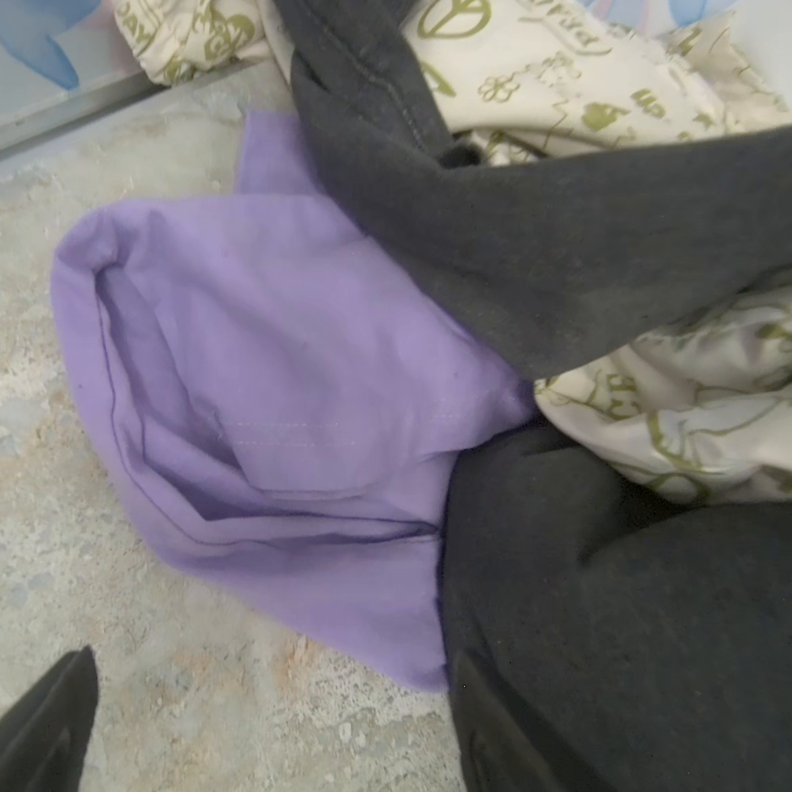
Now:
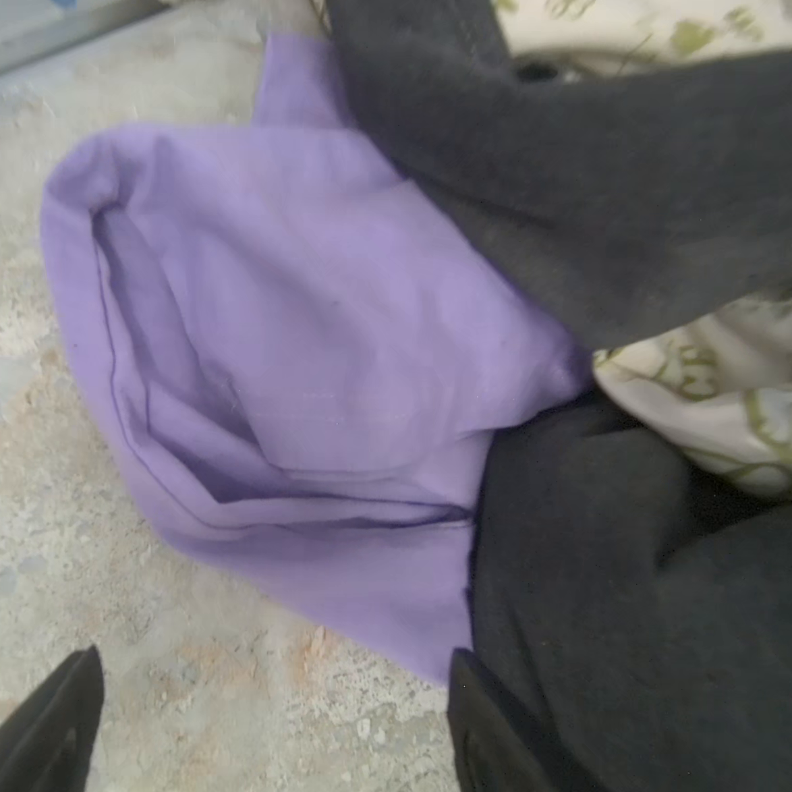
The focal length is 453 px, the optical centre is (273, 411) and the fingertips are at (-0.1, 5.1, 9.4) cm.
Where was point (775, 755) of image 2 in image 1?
[681, 722]
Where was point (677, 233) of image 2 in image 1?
[579, 284]
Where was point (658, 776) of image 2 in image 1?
[594, 752]
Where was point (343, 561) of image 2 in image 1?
[320, 573]
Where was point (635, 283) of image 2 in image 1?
[554, 324]
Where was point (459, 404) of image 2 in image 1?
[419, 429]
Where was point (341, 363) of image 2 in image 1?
[311, 396]
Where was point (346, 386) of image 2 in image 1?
[316, 416]
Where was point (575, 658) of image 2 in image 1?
[524, 652]
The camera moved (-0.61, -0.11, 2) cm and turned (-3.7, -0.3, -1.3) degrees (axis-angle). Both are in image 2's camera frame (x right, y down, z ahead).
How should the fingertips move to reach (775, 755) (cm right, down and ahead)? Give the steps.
Match in image 1: (681, 722)
Lens distortion: small
Corrected for the turn = (681, 722) rotated by (3.7, 0.3, 1.3) degrees = (662, 691)
Shift in x = 662 - 775 = -113 px
Pixels from centre = 662 - 273 = 389 px
Depth = (focal length * move right - pixels from centre * move ahead) / shift = (453 * (-0.61) - 389 * 2) / (-113) = (-276.33 - 778) / (-113) = -1054.33 / (-113) = 9.3 cm
Right of the camera: about 10.4 cm
Down from the camera: about 6.6 cm
Offset = (right, down, depth) - fingertips = (10.4, 6.6, 9.3) - (-0.1, 5.1, 9.4) = (10.5, 1.5, -0.1) cm
Would closing now pinch that exact spot? no
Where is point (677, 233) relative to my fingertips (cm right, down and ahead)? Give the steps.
Match in image 1: (579, 284)
Lens distortion: small
Corrected for the turn = (579, 284) rotated by (3.7, 0.3, 1.3) degrees = (592, 259)
Shift in x = 592 - 677 = -85 px
Pixels from centre = 592 - 273 = 319 px
Depth = (focal length * move right - pixels from centre * move ahead) / shift = (453 * (-0.61) - 319 * 2) / (-85) = (-276.33 - 638) / (-85) = -914.33 / (-85) = 10.8 cm
Right of the camera: about 9.7 cm
Down from the camera: about -4.0 cm
Offset = (right, down, depth) - fingertips = (9.7, -4.0, 10.8) - (-0.1, 5.1, 9.4) = (9.8, -9.1, 1.4) cm
Would closing now pinch that exact spot? no
